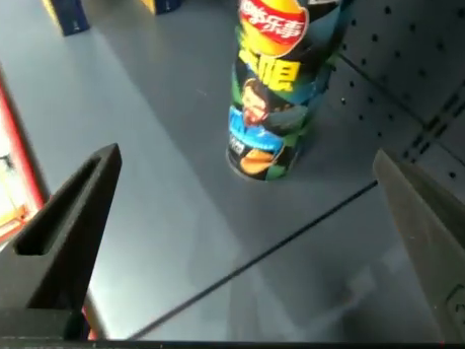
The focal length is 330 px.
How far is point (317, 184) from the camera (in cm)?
31.1
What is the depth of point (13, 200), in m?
1.250
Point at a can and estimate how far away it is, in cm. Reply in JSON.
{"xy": [294, 14], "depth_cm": 16.3}
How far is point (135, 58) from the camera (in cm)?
39.9
